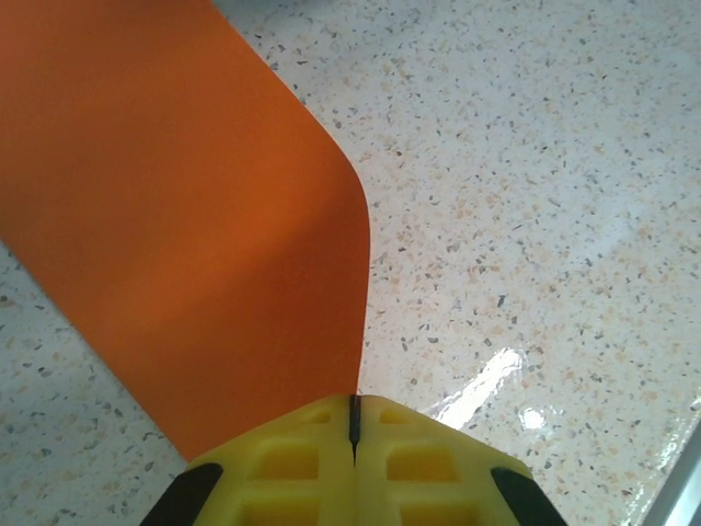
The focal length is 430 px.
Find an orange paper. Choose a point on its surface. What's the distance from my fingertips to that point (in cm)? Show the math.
Where the fingertips would meet: at (356, 419), depth ≈ 9.3 cm
Orange paper: at (186, 213), depth ≈ 14.5 cm
Forward = object depth - fingertip depth = 14.5 - 9.3 = 5.2 cm
Right of the fingertips ≈ -5.7 cm
Down from the fingertips ≈ -5.1 cm
Total distance = √(forward² + right² + down²) = √(5.2² + (-5.7)² + (-5.1)²) = 9.2 cm
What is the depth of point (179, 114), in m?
0.15
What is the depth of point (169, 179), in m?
0.15
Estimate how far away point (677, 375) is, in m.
0.18
